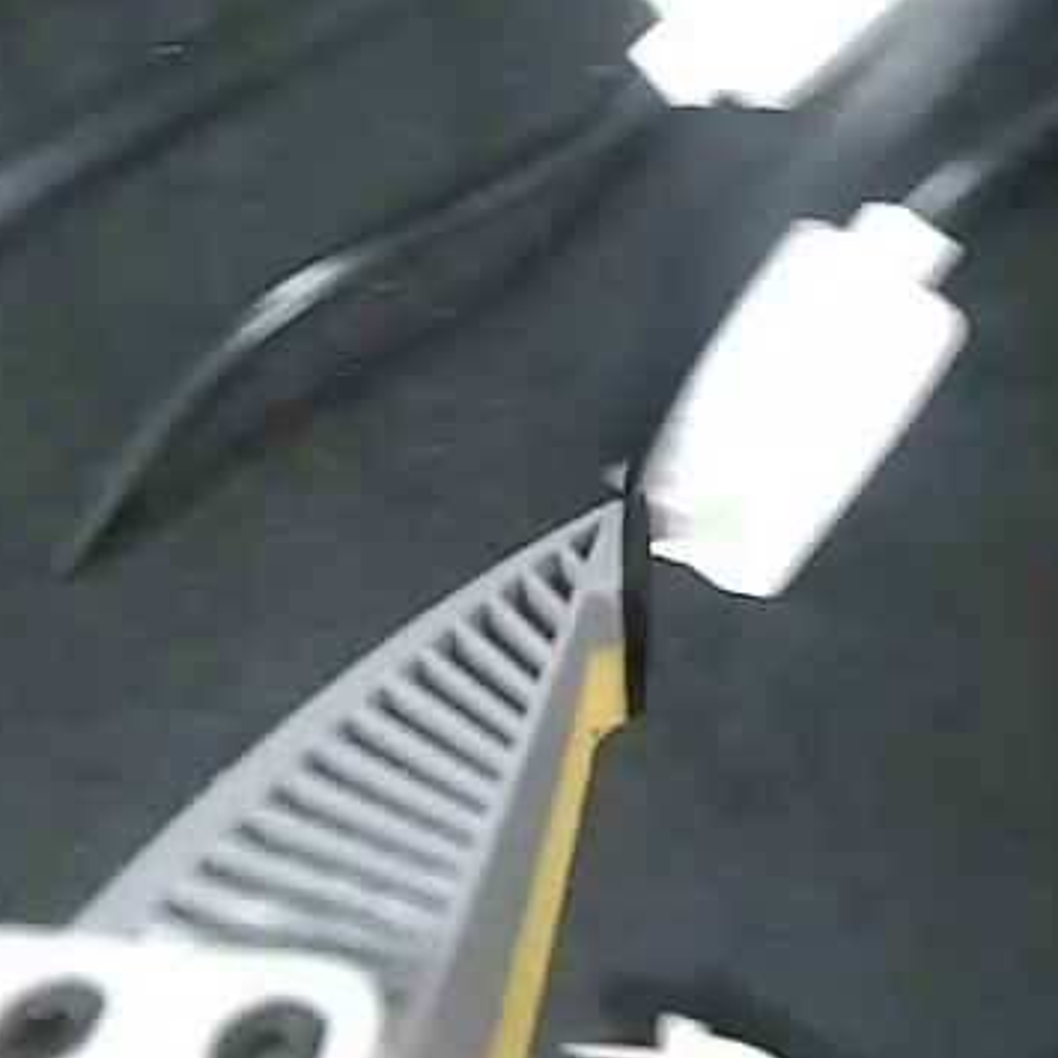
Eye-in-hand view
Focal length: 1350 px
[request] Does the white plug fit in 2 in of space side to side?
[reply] yes
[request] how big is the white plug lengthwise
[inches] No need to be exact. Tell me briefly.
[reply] 2 in end to end.
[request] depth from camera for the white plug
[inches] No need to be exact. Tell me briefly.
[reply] 7 in or so.
